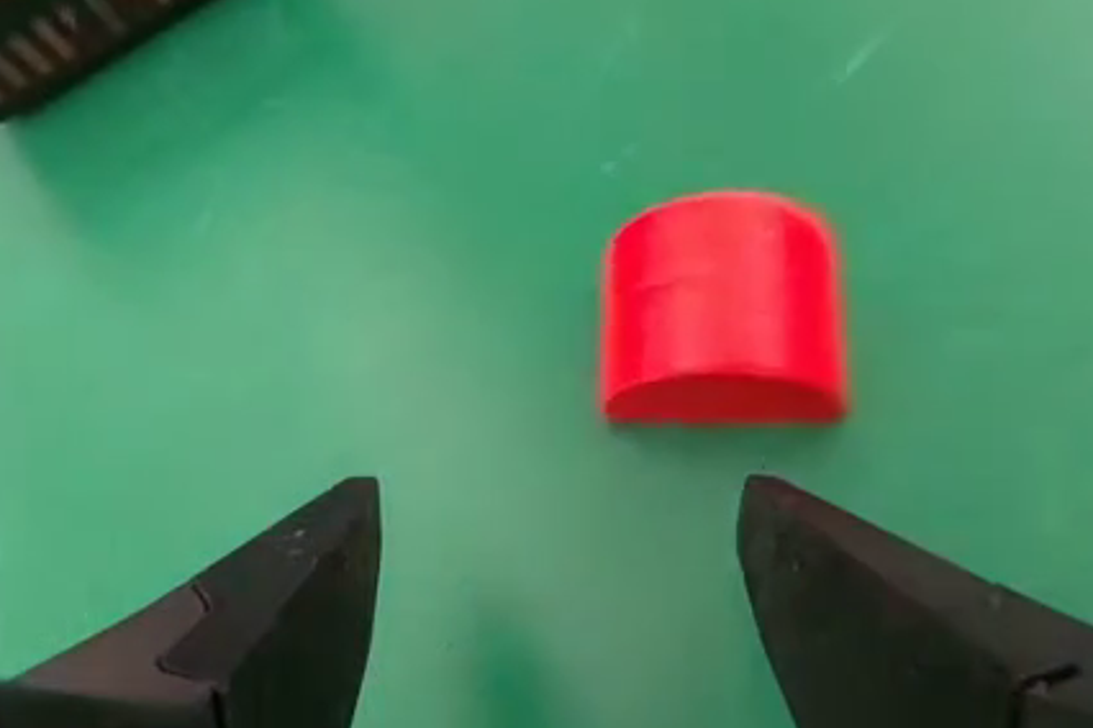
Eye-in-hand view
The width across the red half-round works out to 36mm.
